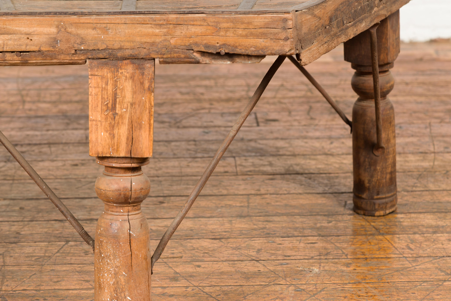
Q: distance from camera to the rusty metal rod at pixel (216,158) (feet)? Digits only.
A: 3.9
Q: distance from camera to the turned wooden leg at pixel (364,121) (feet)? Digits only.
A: 5.1
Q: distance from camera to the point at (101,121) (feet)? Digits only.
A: 3.6
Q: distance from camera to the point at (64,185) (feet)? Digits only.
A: 5.9
